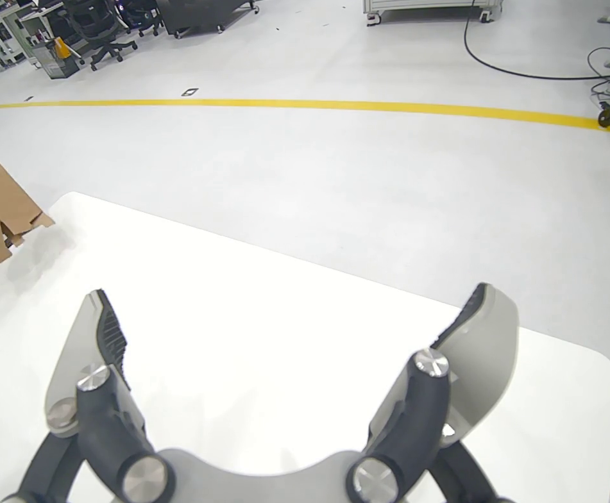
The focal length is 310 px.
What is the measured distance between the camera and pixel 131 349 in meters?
0.40

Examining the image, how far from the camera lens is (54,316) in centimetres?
45.2

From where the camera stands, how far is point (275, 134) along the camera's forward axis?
1.81 m

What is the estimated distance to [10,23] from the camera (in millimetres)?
2326

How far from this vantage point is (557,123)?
1.49m

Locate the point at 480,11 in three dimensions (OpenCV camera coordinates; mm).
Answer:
(1376, -1884, 2422)

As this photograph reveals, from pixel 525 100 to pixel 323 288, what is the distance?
1867mm

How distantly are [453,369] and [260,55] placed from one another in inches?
119.62

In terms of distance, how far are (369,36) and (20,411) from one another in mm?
2980

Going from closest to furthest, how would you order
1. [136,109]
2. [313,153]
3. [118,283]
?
[118,283]
[313,153]
[136,109]

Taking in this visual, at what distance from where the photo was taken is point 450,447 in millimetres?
79

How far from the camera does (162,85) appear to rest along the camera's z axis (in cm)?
252.4

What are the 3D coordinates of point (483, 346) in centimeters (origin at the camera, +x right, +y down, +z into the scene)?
(4.6, 2.4, 8.0)

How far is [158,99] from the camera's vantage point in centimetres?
233.2

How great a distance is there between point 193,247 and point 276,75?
86.91 inches

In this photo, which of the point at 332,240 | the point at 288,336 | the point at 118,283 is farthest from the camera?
the point at 332,240

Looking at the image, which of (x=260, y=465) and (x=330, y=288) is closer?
(x=260, y=465)

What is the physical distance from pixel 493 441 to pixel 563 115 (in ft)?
6.05

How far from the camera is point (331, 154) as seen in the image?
161.7 centimetres

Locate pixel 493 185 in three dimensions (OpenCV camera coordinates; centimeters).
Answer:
(78.0, -27.7, 131.4)

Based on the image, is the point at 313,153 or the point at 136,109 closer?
the point at 313,153

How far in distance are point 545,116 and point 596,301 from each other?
1.05 m

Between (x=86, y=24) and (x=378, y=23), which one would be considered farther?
(x=378, y=23)
